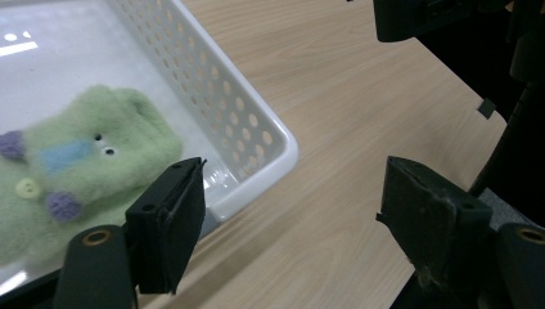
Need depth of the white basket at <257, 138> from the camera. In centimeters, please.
approx. 18.6cm
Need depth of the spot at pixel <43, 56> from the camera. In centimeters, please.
approx. 23.2cm
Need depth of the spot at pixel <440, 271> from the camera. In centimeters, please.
approx. 6.8cm
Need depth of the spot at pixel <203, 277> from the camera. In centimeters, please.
approx. 19.0cm
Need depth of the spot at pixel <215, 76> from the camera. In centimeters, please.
approx. 19.4cm
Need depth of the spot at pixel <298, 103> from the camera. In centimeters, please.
approx. 30.2cm
